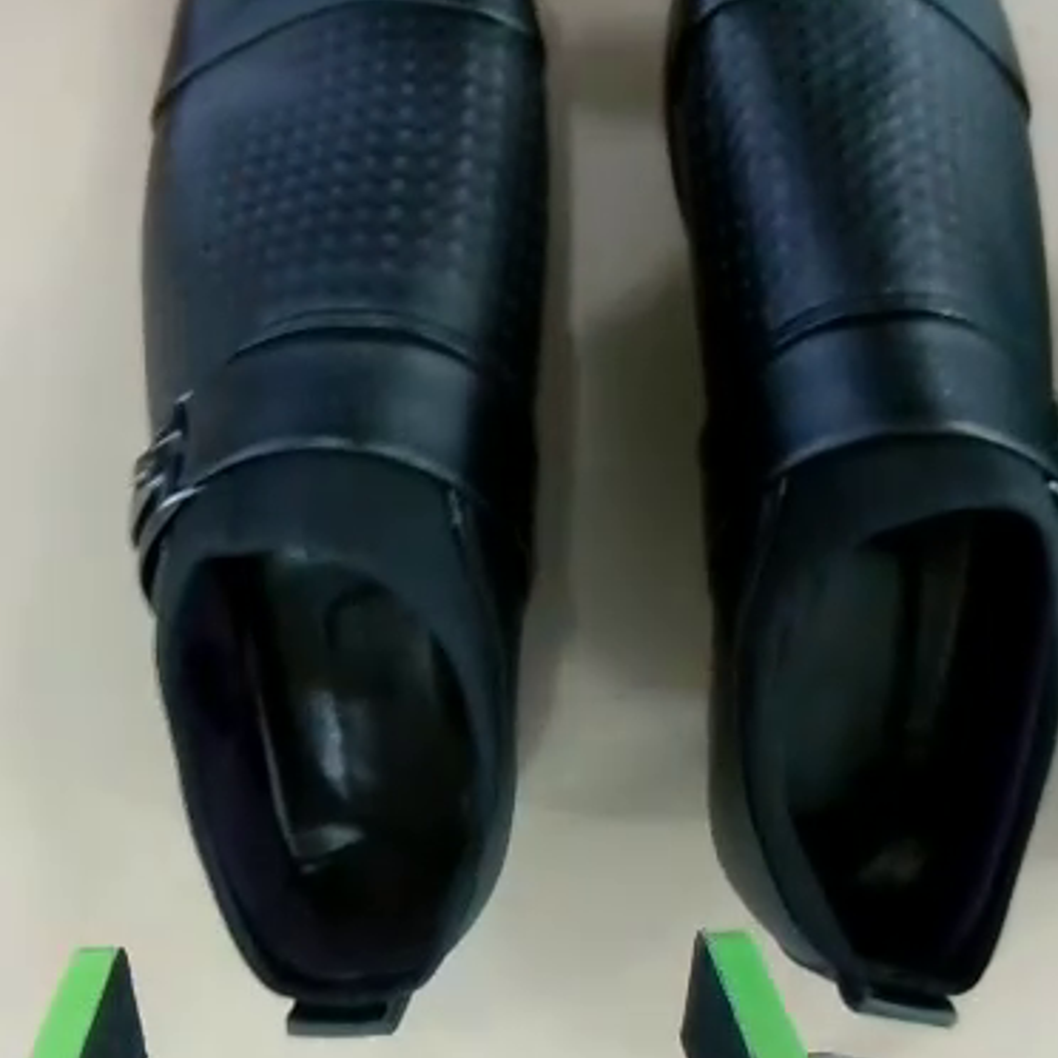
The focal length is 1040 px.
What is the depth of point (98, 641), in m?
0.29
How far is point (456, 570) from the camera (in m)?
0.17
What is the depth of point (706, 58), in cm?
17.7
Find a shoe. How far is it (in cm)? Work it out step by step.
Position in the image: (351, 163)
Opposite edges: (138, 489), (533, 505)
Size in pixels = sqrt((533 - 138)^2 + (505 - 489)^2) = 395 px
True size ≈ 7.3 cm
Depth = focal length * true size / size in pixels = 1040 * 7.3 / 395 = 19.2 cm
